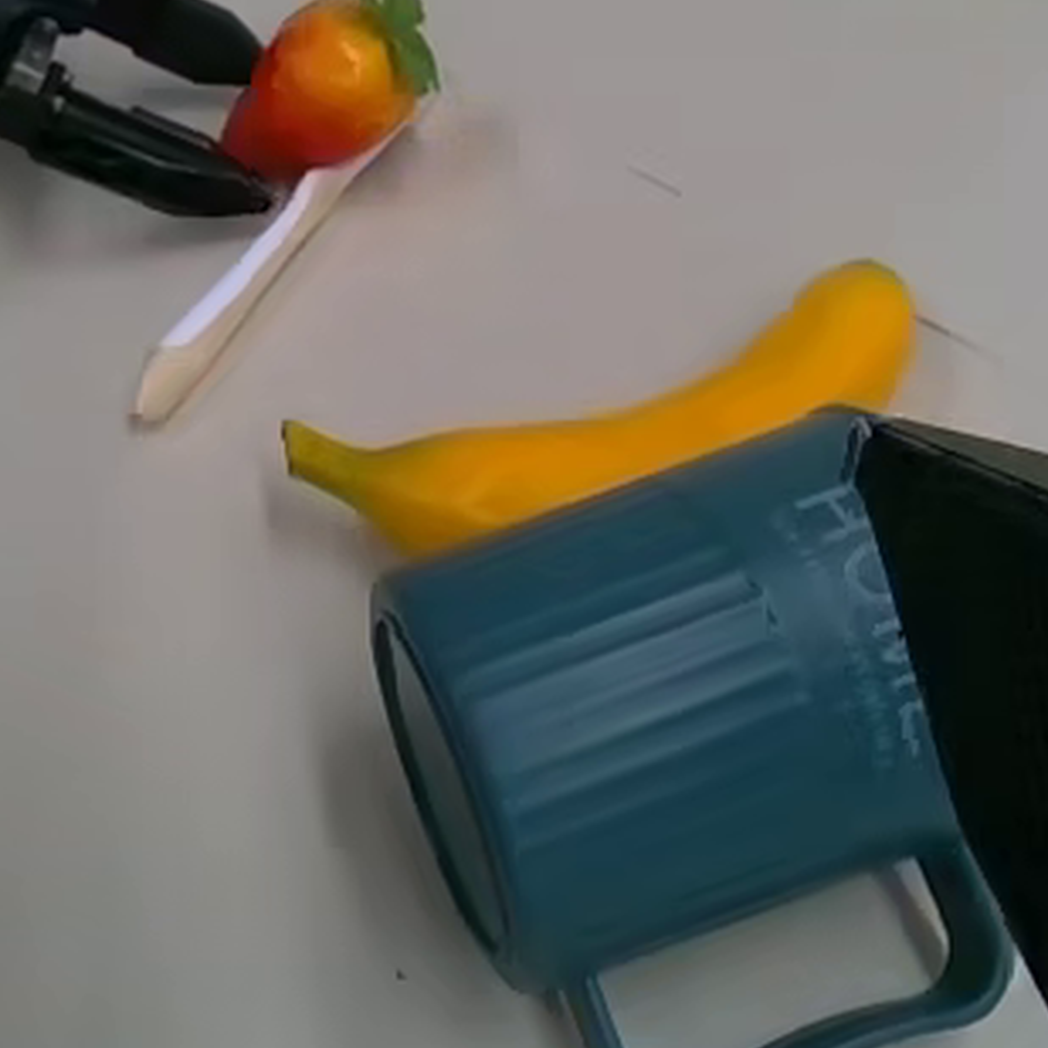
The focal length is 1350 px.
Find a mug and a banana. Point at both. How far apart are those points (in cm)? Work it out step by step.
Mug: at (696, 717), depth ≈ 19.7 cm
Banana: at (618, 435), depth ≈ 28.6 cm
Offset across the image ≈ 3.7 cm
Depth offset = 28.6 − 19.7 = 8.9 cm
Straight-line distance = √(offset across the image² + depth offset²) = √(3.7² + 8.9²) = 9.6 cm
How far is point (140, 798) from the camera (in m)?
0.263
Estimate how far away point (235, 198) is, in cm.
39.4
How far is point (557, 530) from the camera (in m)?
0.222
